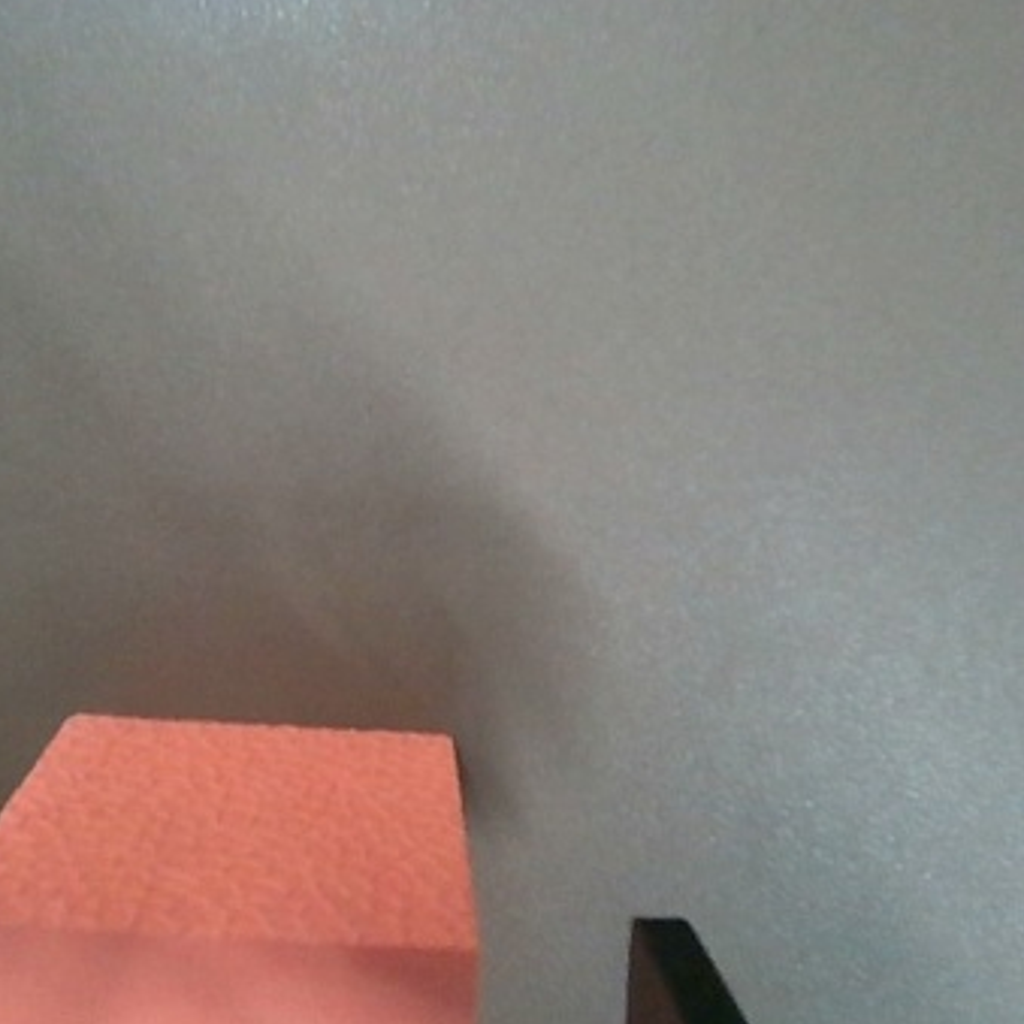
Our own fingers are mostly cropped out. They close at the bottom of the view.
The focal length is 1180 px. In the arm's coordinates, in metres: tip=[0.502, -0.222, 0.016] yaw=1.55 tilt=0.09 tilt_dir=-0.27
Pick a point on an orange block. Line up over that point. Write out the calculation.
Orange block: pixel (206, 937)
Where the gripper would land: (286, 978)
Error right in the image: about -0.006 m
Error up in the image: about 0.025 m
Image right, in the arm's axes = (cos(yaw), sin(yaw)) = (cos(1.55), sin(1.55)) = (0.021, 1.000)
Image up, in the arm's axes = (-sin(yaw), cos(yaw)) = (-1.000, 0.021)
Move = error right * image right + error up * image up = -0.006 * (0.021, 1.000) + 0.025 * (-1.000, 0.021) = (-0.025, -0.005) m
New position = tip + move = (0.502, -0.222) + (-0.025, -0.005) = (0.477, -0.227) m
Length of the move = sqrt((-0.025)^2 + (-0.005)^2) = 0.025 m
Lined up before the move (within 0.02 m)? 0.025 >= 0.02, so no
